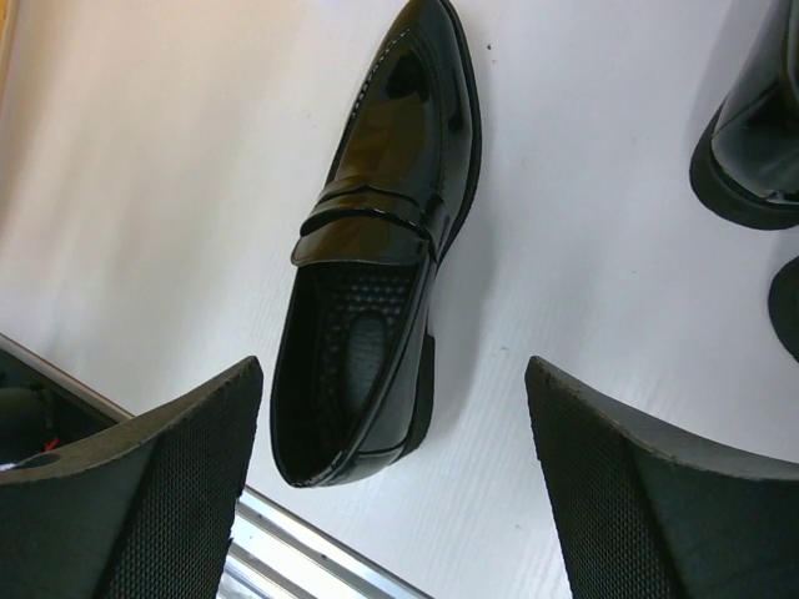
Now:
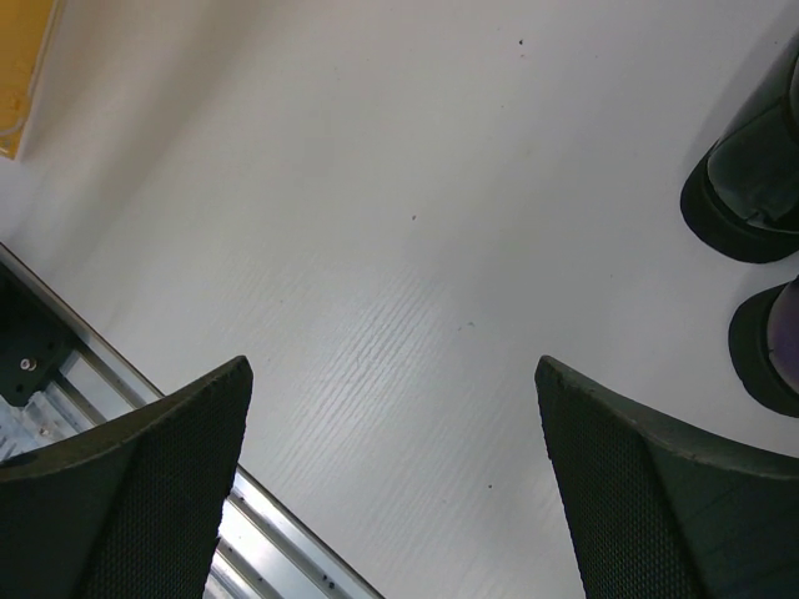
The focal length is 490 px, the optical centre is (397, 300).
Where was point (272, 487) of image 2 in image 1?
[351, 541]
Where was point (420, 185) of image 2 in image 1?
hidden
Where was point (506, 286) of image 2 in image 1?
[531, 304]
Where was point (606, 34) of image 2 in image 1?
[576, 18]
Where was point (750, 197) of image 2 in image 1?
[766, 177]
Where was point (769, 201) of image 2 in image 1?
[787, 179]
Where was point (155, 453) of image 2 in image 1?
on the gripper
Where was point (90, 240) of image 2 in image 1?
[120, 337]
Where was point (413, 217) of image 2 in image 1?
hidden
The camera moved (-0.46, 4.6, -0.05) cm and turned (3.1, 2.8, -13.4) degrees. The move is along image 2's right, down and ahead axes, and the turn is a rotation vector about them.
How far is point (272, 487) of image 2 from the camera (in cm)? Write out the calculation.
Match in image 1: (351, 541)
Lens distortion: small
Without the rotation = (351, 541) rotated by (-3.1, -2.8, 13.4) degrees = (265, 556)
Shift in y = 556 − 487 = 69 px
Pixels from centre = 556 − 300 = 256 px
Depth = (focal length × move down − pixels from centre × move ahead) ÷ shift = (490 × 4.6 − 256 × (-0.05)) ÷ 69 = (2254 − (-12.8)) ÷ 69 = 2266.8 ÷ 69 = 32.9 cm
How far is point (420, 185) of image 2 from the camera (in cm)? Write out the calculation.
Match in image 1: hidden, so can't triangulate
Depth ≈ 33.9 cm
